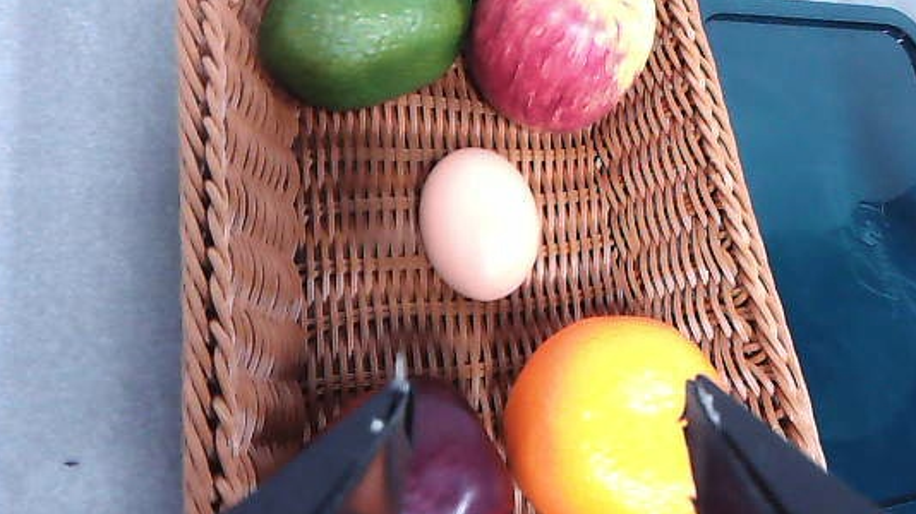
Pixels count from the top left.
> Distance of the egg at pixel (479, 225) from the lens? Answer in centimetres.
27.6 centimetres, roughly.
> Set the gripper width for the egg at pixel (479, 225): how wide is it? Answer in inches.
Looks like 1.8 inches.
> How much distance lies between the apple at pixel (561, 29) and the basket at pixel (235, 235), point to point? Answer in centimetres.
roughly 13.2 centimetres
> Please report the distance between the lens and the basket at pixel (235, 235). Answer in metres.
0.235 metres from the camera.
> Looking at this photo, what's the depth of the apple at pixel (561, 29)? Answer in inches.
It's 11.1 inches away.
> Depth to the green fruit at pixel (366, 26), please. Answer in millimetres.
Somewhere near 274 millimetres.
